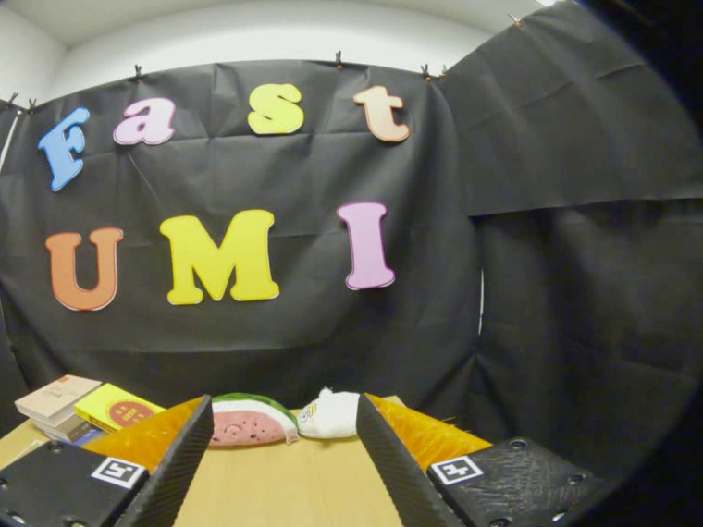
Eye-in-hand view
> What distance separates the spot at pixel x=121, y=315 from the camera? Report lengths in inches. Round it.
29 inches
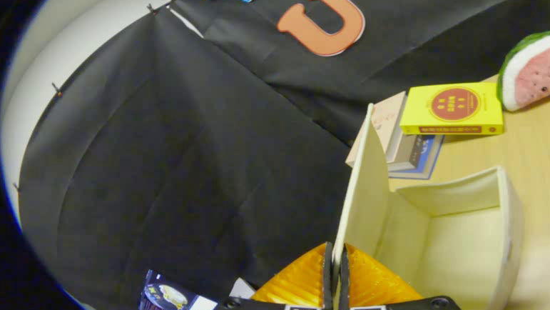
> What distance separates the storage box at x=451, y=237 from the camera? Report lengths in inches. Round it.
12 inches
